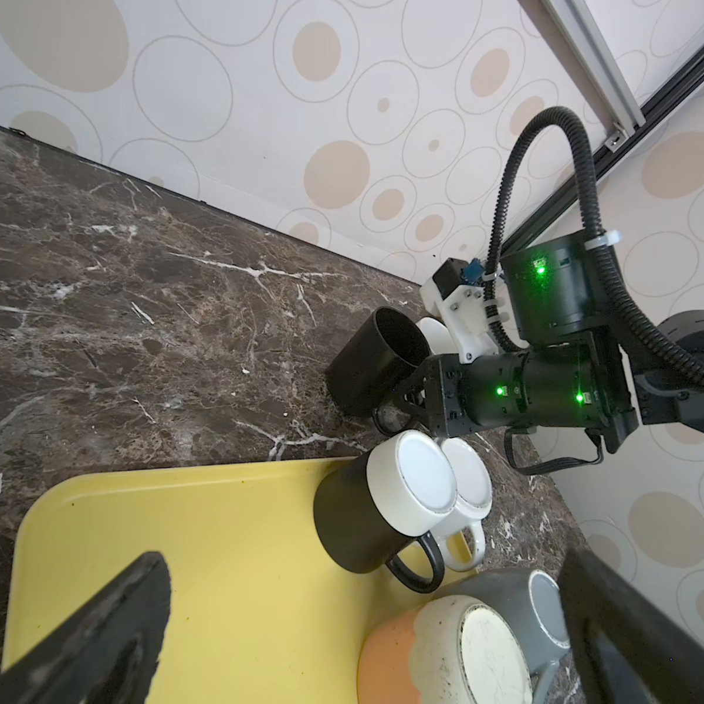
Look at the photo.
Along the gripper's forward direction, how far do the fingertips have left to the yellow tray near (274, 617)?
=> Approximately 4.4 inches
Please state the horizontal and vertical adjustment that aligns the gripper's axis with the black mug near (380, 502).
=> Right: 0.6 inches, down: 5.6 inches
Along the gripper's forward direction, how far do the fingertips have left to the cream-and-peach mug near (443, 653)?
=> Approximately 3.2 inches
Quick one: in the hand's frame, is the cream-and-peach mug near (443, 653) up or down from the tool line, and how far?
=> Down: 7.1 inches
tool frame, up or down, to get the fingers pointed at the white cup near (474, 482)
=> Down
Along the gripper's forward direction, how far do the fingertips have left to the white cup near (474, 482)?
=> Approximately 9.0 inches
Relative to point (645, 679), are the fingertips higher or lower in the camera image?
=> Higher
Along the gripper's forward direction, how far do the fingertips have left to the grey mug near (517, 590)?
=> Approximately 5.5 inches
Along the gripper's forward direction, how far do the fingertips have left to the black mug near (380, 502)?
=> Approximately 6.3 inches
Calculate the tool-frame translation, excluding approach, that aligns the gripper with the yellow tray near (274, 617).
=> Left: 2.5 inches, down: 7.7 inches
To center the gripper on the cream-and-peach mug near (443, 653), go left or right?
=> Right
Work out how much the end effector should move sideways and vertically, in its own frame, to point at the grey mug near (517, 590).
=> Right: 4.9 inches, down: 8.3 inches
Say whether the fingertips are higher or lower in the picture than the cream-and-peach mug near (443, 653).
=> Higher
